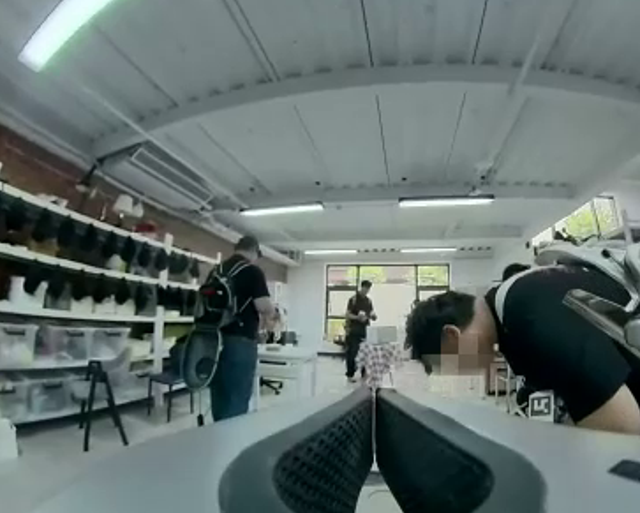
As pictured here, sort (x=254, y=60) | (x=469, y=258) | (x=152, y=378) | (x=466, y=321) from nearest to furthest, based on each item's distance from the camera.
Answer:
(x=466, y=321) < (x=254, y=60) < (x=152, y=378) < (x=469, y=258)

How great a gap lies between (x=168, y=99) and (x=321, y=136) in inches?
57.79

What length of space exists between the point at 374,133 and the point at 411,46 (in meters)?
1.005

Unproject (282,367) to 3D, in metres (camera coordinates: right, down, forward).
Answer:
(-0.413, 1.164, 2.717)

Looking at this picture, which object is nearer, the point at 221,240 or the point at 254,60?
the point at 254,60

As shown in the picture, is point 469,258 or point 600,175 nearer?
point 600,175

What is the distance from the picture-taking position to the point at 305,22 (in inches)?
54.00

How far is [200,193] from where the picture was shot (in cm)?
346.0

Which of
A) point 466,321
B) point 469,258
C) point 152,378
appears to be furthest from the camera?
point 469,258

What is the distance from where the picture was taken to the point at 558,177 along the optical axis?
256.9cm

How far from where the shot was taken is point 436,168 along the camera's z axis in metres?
2.889

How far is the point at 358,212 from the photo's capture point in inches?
168.82

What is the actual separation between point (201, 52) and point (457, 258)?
5212 mm

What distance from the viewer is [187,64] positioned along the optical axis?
1.715 meters

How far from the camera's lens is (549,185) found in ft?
9.158

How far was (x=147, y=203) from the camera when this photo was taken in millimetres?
3497

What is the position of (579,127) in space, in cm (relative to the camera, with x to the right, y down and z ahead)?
(245.7, -130.1, 168.8)

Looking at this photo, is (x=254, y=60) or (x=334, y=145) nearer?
(x=254, y=60)

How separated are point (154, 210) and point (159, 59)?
242.3 cm

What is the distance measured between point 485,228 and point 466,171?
207.1cm

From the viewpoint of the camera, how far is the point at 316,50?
158.3 centimetres

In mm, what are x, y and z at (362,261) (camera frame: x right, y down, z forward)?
(857, 109, 5390)

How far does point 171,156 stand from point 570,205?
5.467 metres
